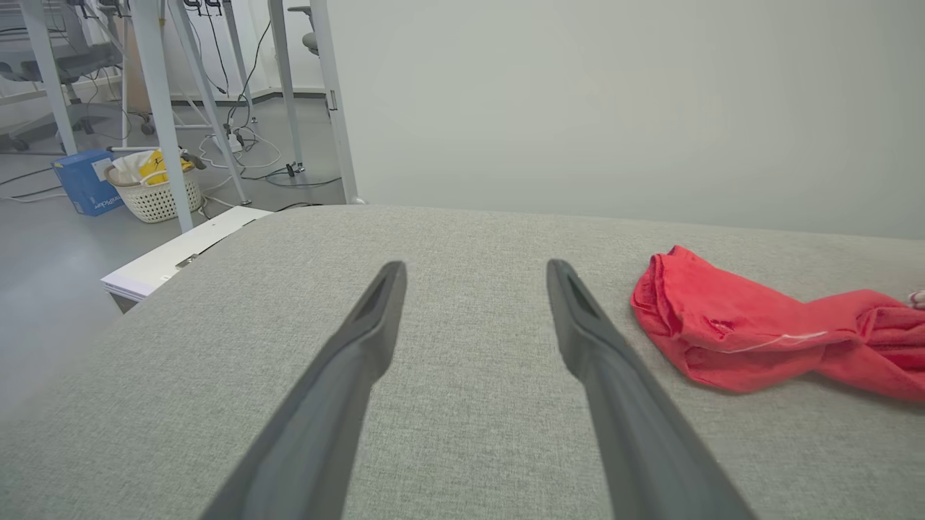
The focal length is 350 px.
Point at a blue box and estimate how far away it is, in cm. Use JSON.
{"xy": [95, 197], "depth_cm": 121.6}
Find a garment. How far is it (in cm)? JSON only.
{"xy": [740, 336], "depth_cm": 20.6}
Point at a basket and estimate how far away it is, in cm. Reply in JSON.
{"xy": [149, 199], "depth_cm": 115.9}
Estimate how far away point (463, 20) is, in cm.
53.6
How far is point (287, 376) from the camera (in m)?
0.233
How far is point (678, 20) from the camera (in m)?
0.487
